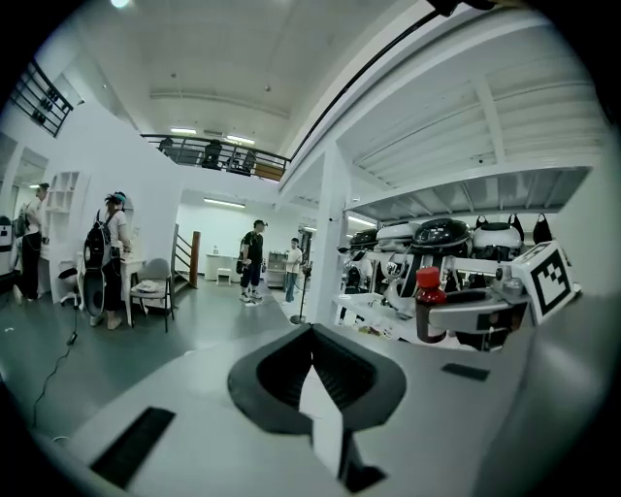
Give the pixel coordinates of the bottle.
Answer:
(427, 304)

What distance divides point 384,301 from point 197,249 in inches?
146.32

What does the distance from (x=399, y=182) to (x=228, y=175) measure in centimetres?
382.6

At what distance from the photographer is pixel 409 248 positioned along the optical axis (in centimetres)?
73.7

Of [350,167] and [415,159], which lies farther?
[415,159]

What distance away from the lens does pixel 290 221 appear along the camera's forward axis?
4.958m

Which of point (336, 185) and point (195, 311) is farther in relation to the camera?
point (195, 311)

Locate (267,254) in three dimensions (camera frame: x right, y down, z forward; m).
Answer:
(-1.377, 0.155, 4.656)

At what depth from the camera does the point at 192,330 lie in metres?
1.426

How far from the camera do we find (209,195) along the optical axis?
3832 millimetres

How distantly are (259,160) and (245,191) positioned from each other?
3.649ft

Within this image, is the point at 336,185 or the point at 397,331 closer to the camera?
the point at 397,331

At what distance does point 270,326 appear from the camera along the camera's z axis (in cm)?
205.6

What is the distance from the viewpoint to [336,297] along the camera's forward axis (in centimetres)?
131.8

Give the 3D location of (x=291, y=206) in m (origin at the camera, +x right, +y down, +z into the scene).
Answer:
(-0.523, -1.265, 4.109)

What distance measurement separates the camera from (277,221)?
15.648ft

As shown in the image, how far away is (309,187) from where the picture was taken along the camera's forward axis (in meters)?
2.755

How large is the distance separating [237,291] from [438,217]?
3.924m
